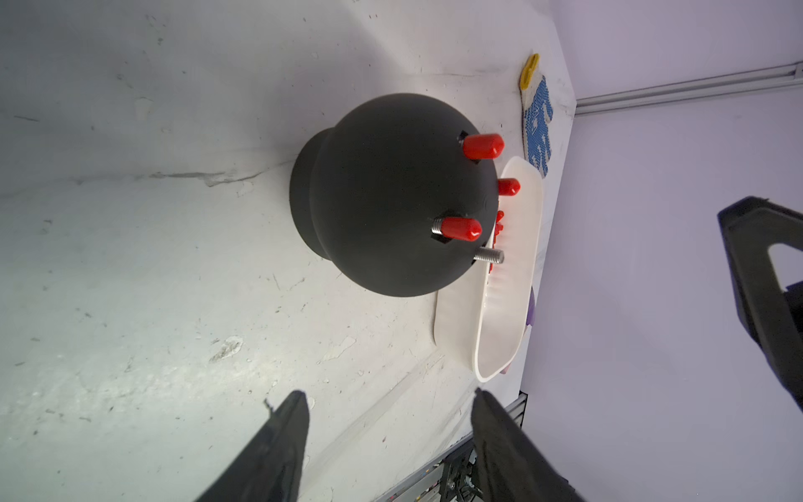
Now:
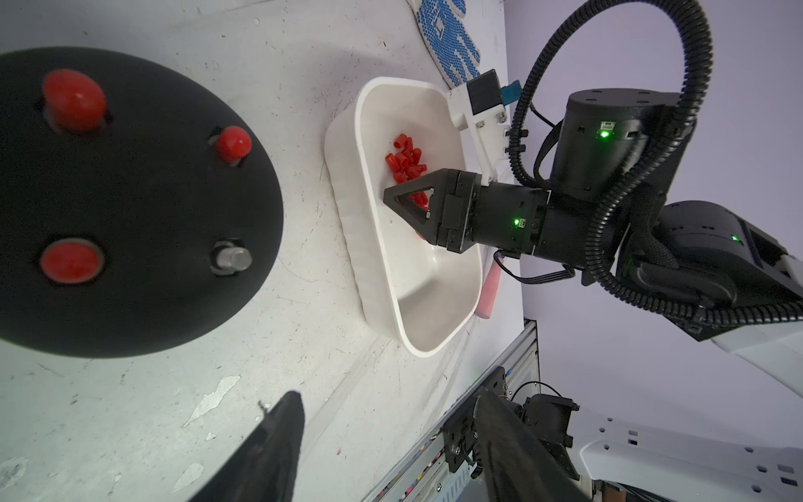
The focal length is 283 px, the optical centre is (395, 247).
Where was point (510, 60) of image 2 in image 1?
[564, 164]
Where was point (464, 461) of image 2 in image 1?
[455, 497]
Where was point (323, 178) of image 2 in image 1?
hidden
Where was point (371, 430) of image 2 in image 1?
[406, 432]
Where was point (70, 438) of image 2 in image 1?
[266, 337]
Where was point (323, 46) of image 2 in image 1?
[471, 115]
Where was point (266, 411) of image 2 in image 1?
[359, 377]
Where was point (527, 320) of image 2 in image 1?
[521, 392]
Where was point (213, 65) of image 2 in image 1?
hidden
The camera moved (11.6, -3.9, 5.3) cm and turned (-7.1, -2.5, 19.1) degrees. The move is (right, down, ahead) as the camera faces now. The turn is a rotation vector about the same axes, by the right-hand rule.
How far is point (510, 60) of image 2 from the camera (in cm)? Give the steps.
Same point in image 1: (564, 164)
Lens distortion: small, but non-square pixels can throw off triangulation
Depth by eye ≈ 64.5 cm
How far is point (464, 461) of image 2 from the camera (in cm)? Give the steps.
Same point in image 1: (455, 497)
Lens distortion: small, but non-square pixels can throw off triangulation
Depth by eye ≈ 44.4 cm
